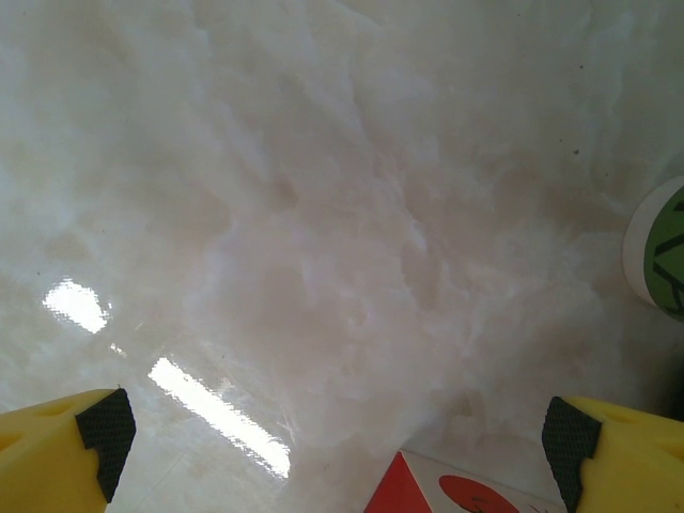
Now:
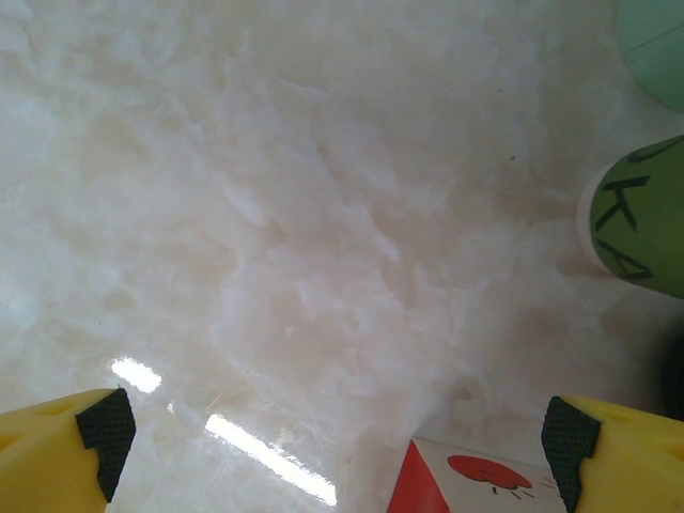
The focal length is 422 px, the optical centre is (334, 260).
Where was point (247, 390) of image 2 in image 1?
[219, 378]
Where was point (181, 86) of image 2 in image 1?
out of view
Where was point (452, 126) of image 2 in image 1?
[517, 101]
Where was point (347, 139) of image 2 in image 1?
[393, 91]
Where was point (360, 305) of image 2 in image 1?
[370, 296]
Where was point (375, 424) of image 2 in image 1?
[362, 432]
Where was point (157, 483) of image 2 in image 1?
hidden
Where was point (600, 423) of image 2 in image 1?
on the gripper
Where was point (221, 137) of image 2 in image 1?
[234, 56]
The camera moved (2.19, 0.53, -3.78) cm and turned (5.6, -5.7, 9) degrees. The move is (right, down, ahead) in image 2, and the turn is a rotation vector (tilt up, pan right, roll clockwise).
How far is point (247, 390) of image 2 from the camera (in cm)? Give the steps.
Match in image 1: (219, 378)
Lens distortion: small
Corrected for the turn = (219, 378) rotated by (-5.6, 5.7, -9) degrees = (283, 435)
Shift in y = 435 - 390 = 45 px
Pixels from centre = 435 - 260 = 175 px
Depth = (focal length * move down - pixels from centre * move ahead) / shift = (422 * 0.53 - 175 * (-3.78)) / 45 = (223.66 - (-661.5)) / 45 = 885.16 / 45 = 19.7 cm
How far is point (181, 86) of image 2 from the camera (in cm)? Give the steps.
Match in image 1: out of view, so can't triangulate
Depth by eye: about 18.6 cm
